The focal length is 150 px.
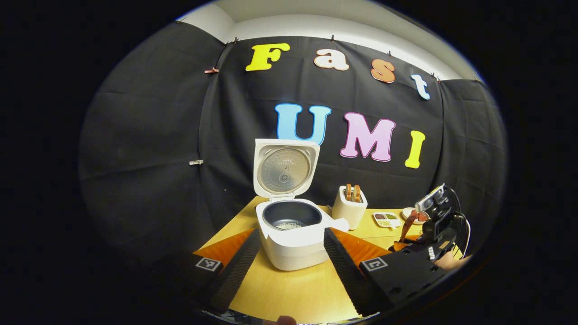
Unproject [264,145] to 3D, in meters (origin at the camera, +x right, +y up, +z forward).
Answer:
(-0.075, 0.074, 0.442)

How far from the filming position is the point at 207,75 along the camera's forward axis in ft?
2.282

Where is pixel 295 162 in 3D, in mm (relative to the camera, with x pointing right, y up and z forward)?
(23, 13, 516)

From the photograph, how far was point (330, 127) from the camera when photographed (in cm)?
79.0

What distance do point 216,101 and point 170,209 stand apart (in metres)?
0.826

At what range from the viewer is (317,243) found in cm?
28.5

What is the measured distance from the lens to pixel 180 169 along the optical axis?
0.677 meters

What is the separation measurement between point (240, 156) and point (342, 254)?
871 mm

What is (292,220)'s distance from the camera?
561 millimetres

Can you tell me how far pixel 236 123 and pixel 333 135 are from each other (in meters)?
0.588

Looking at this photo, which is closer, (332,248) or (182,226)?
(332,248)

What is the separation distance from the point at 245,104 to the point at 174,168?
61.6 centimetres

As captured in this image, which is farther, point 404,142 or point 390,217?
point 404,142

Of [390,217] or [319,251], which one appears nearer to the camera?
[319,251]

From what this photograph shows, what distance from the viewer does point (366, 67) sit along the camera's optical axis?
2.181 feet

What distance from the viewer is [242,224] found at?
564 mm

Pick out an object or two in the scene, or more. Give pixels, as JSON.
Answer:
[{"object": "light wooden table", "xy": [293, 293]}]

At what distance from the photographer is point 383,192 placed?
2.635 feet
